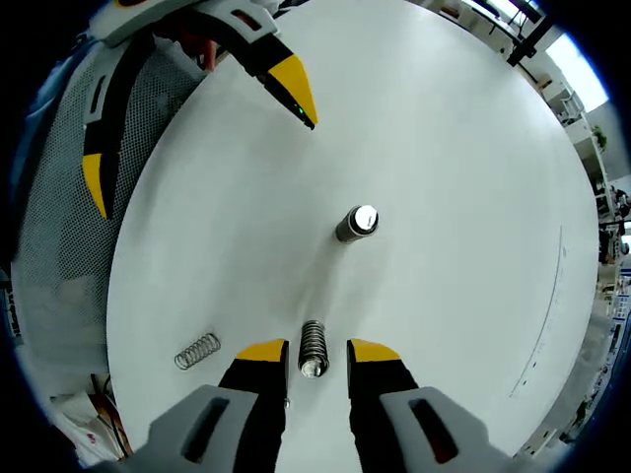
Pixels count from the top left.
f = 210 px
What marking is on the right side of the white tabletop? There is a long, thin dark line with small marks beside it.
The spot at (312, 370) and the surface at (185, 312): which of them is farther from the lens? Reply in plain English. The surface at (185, 312), it's more distant.
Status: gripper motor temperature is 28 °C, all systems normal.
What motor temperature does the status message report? 28 °C
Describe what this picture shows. Two robot grippers with yellow-tipped fingers are over a white table holding a loose coil spring, a short metal cylinder and a metal part with a spring around it.
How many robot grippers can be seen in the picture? Two grippers can be seen.
